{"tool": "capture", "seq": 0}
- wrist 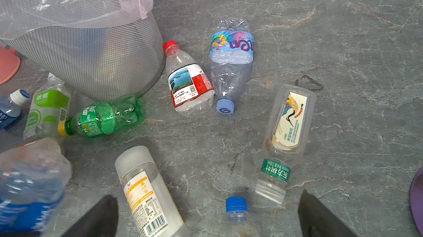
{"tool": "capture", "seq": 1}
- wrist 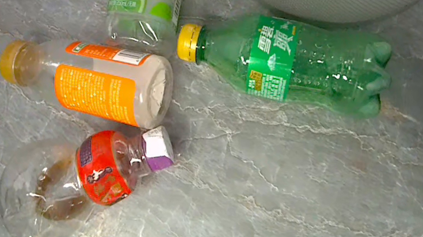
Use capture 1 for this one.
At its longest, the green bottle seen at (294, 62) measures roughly 158 millimetres.
